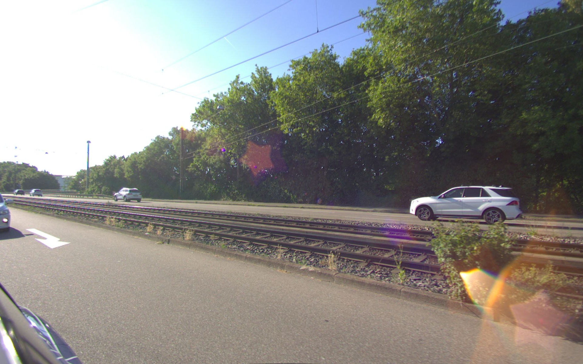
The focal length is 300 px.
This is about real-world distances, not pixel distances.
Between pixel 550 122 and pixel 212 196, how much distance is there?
36.1 m

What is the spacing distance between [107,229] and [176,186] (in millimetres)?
39700

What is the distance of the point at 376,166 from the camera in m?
27.3

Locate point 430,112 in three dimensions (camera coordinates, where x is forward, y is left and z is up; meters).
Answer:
(25.18, -11.95, 5.54)

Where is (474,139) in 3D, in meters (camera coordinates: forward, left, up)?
(21.66, -13.42, 2.90)

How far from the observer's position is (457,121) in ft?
72.8

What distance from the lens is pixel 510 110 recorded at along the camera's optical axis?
20254 millimetres

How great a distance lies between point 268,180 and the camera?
3585cm

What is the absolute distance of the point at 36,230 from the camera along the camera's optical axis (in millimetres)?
11174

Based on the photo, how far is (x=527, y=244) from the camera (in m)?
7.95

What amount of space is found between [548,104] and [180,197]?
43.7 metres

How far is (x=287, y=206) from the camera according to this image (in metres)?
29.1

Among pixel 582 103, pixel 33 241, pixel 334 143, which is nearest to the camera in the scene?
pixel 33 241

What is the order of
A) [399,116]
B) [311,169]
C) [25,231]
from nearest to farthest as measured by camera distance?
[25,231]
[399,116]
[311,169]

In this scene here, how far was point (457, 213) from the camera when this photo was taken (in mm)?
14272

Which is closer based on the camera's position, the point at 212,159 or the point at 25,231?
the point at 25,231

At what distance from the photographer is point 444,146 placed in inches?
866

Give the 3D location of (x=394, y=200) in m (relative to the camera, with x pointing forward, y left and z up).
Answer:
(26.00, -9.21, -1.66)

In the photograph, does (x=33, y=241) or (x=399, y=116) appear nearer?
(x=33, y=241)

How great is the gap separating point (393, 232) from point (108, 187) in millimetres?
65042

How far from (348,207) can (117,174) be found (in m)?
50.3

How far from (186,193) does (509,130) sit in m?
40.2

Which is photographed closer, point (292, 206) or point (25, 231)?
point (25, 231)
